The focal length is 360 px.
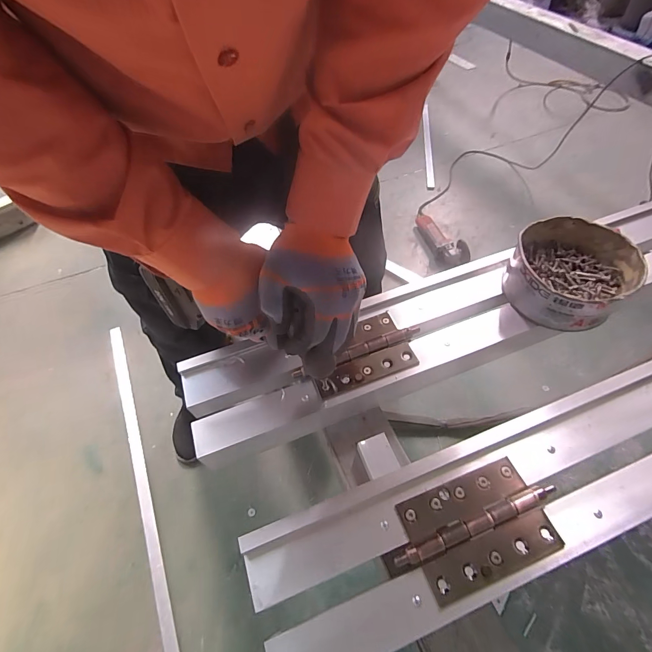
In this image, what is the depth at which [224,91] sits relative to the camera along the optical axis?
0.755ft

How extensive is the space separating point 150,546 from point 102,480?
0.248 meters

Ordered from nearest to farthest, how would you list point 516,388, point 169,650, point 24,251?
1. point 169,650
2. point 516,388
3. point 24,251

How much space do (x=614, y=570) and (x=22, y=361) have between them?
190.5cm

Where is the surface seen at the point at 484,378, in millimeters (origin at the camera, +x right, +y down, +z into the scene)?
(514, 171, 1164)

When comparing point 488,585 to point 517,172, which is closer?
point 488,585

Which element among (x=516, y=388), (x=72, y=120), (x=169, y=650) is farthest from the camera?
(x=516, y=388)

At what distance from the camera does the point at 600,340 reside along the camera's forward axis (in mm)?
1265

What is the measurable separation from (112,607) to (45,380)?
0.766 meters

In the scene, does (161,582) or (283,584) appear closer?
(283,584)

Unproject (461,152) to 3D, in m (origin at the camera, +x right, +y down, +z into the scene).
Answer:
(0.731, -0.938, 1.938)

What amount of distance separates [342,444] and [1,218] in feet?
6.653

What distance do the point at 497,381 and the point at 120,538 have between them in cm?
117.9

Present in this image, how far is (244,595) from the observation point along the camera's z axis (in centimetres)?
84.1

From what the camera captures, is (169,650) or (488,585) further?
(169,650)

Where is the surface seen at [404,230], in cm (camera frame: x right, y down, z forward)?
(34.3, -41.8, 156.6)

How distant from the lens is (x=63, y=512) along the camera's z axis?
0.970 meters

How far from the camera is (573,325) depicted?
52.0 cm

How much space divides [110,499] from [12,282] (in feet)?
3.595

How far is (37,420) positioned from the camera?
1156 mm

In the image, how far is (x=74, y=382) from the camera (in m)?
1.214

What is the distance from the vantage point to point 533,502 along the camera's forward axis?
409 millimetres

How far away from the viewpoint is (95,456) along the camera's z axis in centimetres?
105.3
